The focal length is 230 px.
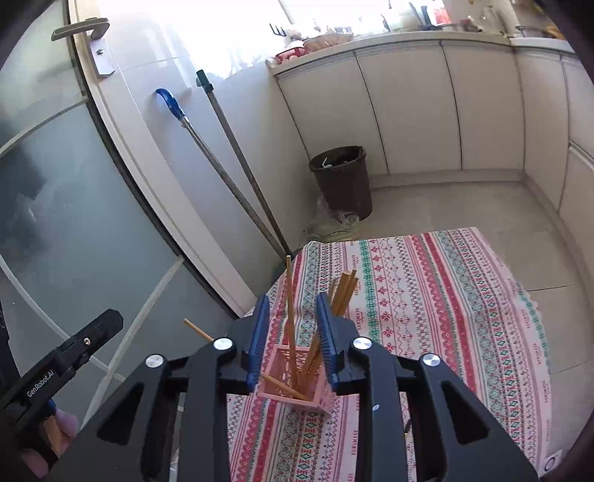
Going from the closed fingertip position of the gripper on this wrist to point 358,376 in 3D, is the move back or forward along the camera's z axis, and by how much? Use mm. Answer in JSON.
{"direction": "back", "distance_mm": 65}

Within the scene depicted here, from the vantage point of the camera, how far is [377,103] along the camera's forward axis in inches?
33.10

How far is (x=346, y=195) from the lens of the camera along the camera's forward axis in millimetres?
944

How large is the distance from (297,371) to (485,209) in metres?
1.043

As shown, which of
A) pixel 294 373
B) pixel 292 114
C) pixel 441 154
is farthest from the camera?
pixel 292 114

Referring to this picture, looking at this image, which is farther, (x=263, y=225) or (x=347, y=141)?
(x=347, y=141)

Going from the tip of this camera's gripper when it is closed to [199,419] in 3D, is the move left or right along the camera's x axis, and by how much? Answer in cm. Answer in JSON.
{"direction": "left", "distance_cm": 2.6}

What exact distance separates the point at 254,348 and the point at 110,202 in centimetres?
36.4

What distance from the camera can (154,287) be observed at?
1.156 feet

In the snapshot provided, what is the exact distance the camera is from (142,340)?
0.984 feet

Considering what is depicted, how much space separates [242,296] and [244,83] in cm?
78.7

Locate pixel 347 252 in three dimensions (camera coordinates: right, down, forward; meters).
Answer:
(0.125, 0.017, 0.518)

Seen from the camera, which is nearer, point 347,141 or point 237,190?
point 237,190

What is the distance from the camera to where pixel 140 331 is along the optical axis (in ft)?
0.984

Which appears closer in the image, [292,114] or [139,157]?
[139,157]

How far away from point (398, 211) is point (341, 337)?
1.026 meters

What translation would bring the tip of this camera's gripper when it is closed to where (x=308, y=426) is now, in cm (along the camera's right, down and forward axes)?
(2.2, 23.6, 13.3)

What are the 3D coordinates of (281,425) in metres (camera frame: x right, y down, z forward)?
(-0.019, 0.283, 0.275)

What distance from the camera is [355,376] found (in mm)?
65

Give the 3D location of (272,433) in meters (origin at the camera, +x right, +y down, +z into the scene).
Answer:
(-0.033, 0.295, 0.268)

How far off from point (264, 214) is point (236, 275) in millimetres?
308

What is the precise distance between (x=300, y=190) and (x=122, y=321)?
39.24 inches

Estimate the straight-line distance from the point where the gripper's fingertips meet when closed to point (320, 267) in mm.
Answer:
392

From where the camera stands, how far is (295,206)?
1.014m

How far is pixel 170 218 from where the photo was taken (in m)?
0.375

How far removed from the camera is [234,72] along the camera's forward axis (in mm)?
669

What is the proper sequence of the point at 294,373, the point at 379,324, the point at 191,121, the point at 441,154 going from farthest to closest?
the point at 441,154 → the point at 191,121 → the point at 379,324 → the point at 294,373
